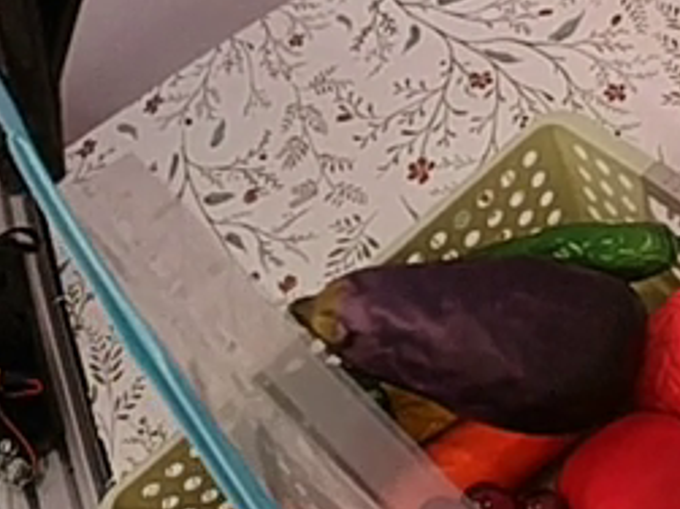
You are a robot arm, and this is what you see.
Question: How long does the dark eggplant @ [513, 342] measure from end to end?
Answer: I'd guess 13 cm.

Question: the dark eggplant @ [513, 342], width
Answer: It measures about 6 cm.

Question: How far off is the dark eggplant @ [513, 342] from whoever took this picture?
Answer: Maybe 35 cm.

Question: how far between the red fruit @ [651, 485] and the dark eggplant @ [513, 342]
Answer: Around 8 cm.

